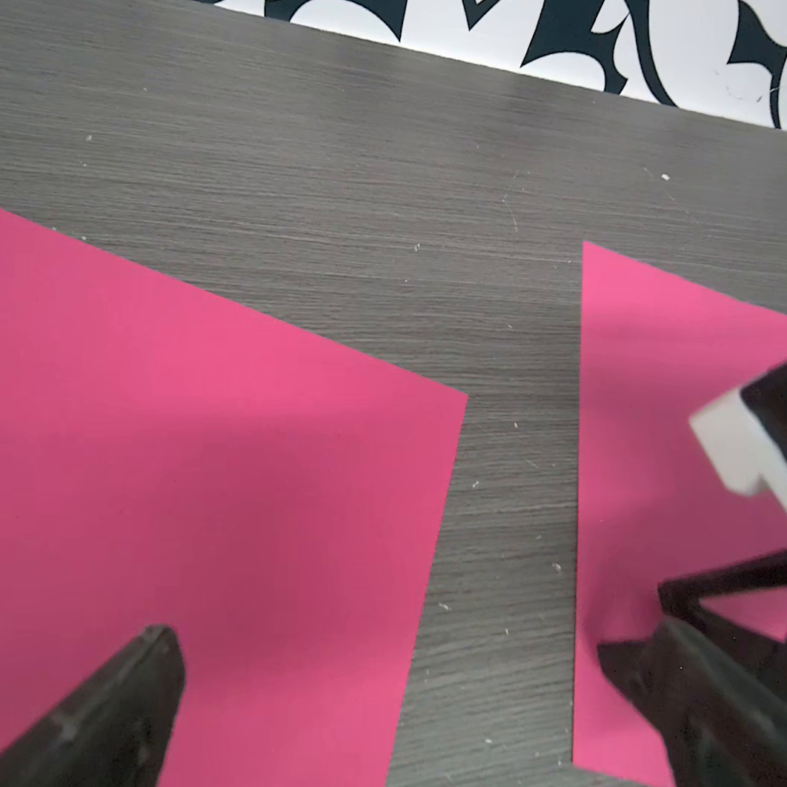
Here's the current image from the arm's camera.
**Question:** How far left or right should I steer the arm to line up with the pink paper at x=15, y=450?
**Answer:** Left by 16.0 cm

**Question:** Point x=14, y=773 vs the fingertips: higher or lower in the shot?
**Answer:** Lower

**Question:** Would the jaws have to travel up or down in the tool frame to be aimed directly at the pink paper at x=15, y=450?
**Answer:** Down

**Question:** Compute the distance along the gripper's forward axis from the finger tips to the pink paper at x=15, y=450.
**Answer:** Roughly 10.6 cm

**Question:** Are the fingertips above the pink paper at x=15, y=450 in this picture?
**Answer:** No

